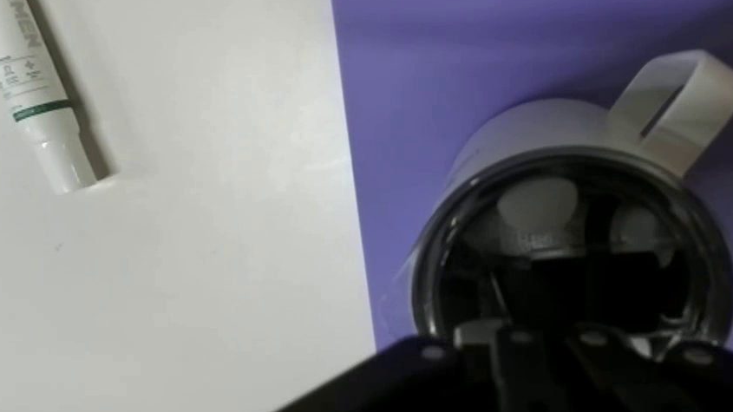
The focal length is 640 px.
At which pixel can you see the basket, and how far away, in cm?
I can't find the basket in this picture.
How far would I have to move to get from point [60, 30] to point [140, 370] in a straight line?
My estimate is 16.8 cm.
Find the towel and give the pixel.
I can't tell, because I don't see any towel.
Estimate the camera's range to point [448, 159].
It's 26.5 cm away.
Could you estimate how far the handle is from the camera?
Approximately 16.2 cm.
